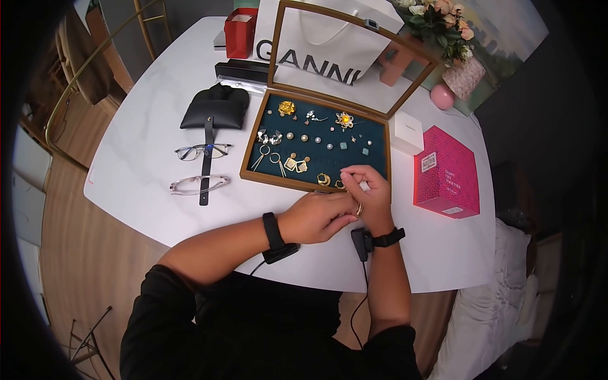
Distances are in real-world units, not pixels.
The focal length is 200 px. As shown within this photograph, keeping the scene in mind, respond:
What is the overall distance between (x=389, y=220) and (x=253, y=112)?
0.405 meters

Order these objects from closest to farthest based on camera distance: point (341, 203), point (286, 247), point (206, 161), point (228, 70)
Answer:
point (341, 203) → point (286, 247) → point (206, 161) → point (228, 70)

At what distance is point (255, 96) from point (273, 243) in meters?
0.379

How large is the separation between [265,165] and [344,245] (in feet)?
0.801

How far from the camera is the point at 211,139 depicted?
1.318ft

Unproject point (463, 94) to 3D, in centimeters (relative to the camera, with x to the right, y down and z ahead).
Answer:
(58.6, -34.8, 51.0)

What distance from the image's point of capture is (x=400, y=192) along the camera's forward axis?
0.464 m

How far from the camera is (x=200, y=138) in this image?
394mm

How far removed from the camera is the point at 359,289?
384 millimetres

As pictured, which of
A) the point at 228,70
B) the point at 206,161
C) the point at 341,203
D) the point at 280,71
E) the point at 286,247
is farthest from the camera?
the point at 280,71

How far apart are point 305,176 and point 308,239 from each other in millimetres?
150

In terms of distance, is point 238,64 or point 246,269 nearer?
point 246,269

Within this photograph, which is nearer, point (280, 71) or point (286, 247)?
point (286, 247)

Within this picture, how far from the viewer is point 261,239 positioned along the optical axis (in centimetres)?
31.0

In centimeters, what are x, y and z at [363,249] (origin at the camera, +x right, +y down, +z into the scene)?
(11.1, 13.3, 37.7)

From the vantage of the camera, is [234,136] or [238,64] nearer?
[234,136]

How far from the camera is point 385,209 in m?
0.348

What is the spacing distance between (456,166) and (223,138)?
2.014 ft

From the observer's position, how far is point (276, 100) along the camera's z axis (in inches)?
17.97

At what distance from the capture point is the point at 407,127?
1.616ft

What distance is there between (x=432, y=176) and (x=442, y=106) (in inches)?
18.93

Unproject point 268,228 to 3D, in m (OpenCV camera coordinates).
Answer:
(-0.071, 0.074, 0.321)

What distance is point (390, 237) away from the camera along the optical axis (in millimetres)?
354
